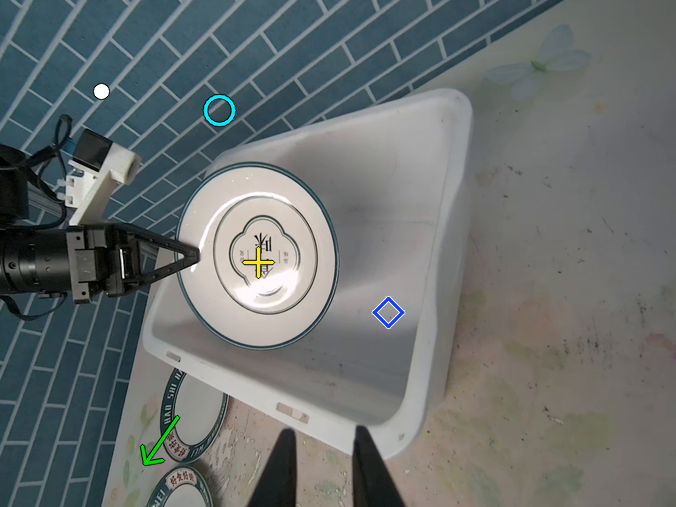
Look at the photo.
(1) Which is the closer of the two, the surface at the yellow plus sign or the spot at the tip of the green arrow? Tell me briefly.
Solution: The surface at the yellow plus sign.
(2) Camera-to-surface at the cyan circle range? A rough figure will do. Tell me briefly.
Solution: That's 567 mm.
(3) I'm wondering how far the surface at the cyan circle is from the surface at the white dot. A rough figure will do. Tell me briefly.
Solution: I'd say 192 mm.
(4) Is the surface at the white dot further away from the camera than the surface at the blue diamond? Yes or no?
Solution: Yes
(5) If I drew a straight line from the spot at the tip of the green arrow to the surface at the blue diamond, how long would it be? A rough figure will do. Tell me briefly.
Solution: It's about 529 mm.
